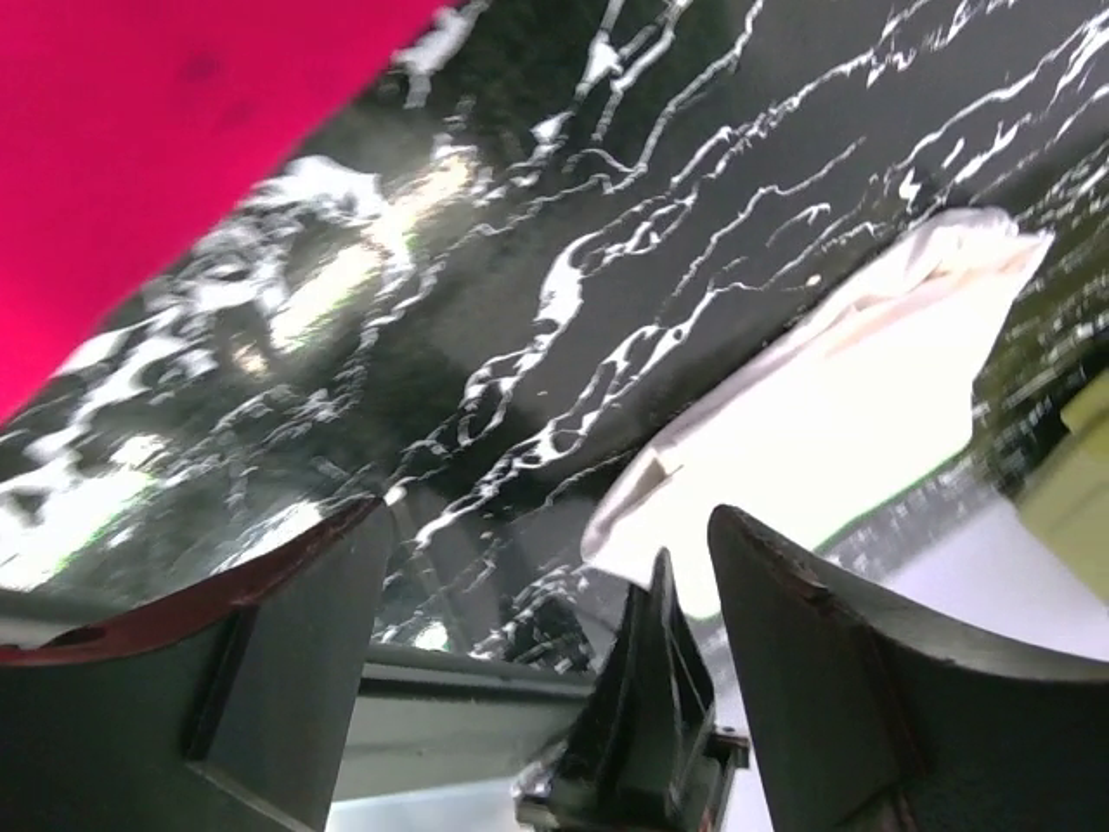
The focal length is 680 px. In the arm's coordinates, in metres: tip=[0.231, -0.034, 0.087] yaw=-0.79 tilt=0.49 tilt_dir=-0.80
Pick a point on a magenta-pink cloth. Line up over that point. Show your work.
Magenta-pink cloth: at (148, 111)
Going straight down, the gripper lands at: (425, 307)
Error right in the image: about -0.046 m
Error up in the image: about 0.075 m
Image right, in the arm's axes = (cos(yaw), sin(yaw)) = (cos(-0.79), sin(-0.79)) = (0.704, -0.710)
Image up, in the arm's axes = (-sin(yaw), cos(yaw)) = (0.710, 0.704)
Move = error right * image right + error up * image up = -0.046 * (0.704, -0.710) + 0.075 * (0.710, 0.704) = (0.021, 0.085) m
Target = tip + move = (0.231, -0.034) + (0.021, 0.085) = (0.252, 0.051) m
Distance to move = sqrt(0.021^2 + 0.085^2) = 0.088 m
Already lined up (within 0.02 m)? 0.088 >= 0.02, so no
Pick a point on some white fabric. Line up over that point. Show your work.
White fabric: at (853, 406)
Going straight down, the gripper lands at: (425, 307)
Error right in the image: about 0.187 m
Error up in the image: about -0.109 m
Image right, in the arm's axes = (cos(yaw), sin(yaw)) = (cos(-0.79), sin(-0.79)) = (0.704, -0.710)
Image up, in the arm's axes = (-sin(yaw), cos(yaw)) = (0.710, 0.704)
Move = error right * image right + error up * image up = 0.187 * (0.704, -0.710) + (-0.109) * (0.710, 0.704) = (0.054, -0.210) m
Target = tip + move = (0.231, -0.034) + (0.054, -0.210) = (0.285, -0.244) m
Distance to move = sqrt(0.054^2 + (-0.210)^2) = 0.217 m
Already lined up (within 0.02 m)? 0.217 >= 0.02, so no
